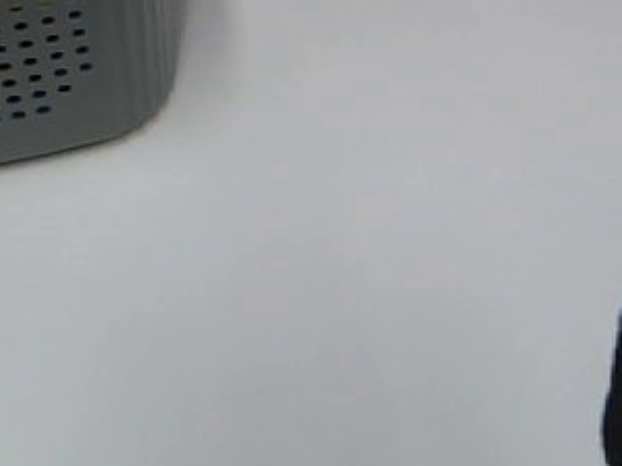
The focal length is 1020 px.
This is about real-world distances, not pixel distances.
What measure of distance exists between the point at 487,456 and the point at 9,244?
0.652 feet

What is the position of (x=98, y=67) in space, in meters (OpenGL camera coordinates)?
(-0.082, 0.063, -0.388)

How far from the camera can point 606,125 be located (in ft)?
1.47

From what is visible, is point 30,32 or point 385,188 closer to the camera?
point 30,32

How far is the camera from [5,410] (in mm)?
376

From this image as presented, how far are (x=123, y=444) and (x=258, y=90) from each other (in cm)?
16.7

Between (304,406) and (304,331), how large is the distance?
2.8 cm

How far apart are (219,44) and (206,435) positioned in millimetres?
185

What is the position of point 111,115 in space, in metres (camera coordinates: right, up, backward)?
(-0.083, 0.048, -0.418)

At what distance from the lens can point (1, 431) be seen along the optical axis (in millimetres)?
371

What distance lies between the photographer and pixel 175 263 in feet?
1.33

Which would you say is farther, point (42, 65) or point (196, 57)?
point (196, 57)

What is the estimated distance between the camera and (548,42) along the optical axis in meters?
0.47

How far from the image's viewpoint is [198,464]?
0.37m

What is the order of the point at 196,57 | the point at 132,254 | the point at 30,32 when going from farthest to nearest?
1. the point at 196,57
2. the point at 132,254
3. the point at 30,32

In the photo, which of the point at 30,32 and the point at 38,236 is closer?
the point at 30,32

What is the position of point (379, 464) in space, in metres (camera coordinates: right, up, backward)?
(0.023, -0.079, -0.371)

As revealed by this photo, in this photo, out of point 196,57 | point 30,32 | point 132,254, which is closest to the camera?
point 30,32

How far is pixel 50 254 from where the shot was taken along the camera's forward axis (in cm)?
40.8

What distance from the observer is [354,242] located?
0.41 meters

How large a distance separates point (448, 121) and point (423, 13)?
2.59 inches

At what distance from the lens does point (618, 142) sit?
442 millimetres

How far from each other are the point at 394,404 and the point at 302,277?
0.194 feet
